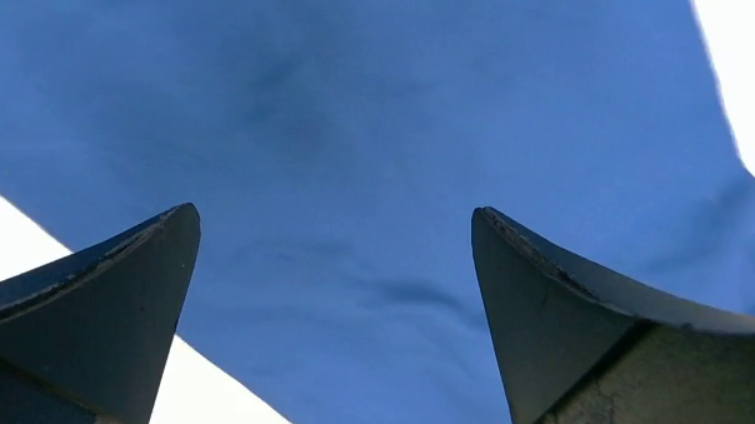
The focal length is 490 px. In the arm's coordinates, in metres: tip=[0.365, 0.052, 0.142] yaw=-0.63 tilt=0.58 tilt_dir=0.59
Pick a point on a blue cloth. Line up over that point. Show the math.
Blue cloth: pixel (343, 51)
Spot straight below the gripper: (295, 112)
Error right in the picture ≈ 0.026 m
Error up in the picture ≈ 0.032 m
Picture right, in the arm's axes = (cos(yaw), sin(yaw)) = (cos(-0.63), sin(-0.63)) = (0.808, -0.589)
Picture up, in the arm's axes = (-sin(yaw), cos(yaw)) = (0.589, 0.808)
Move = error right × picture right + error up × picture up = 0.026 × (0.808, -0.589) + 0.032 × (0.589, 0.808) = (0.040, 0.011) m
Target = tip + move = (0.365, 0.052) + (0.040, 0.011) = (0.405, 0.063) m
Length of the move = √(0.040² + 0.011²) = 0.041 m
Lined up before moving (within 0.02 m)? 0.041 ≥ 0.02, so no
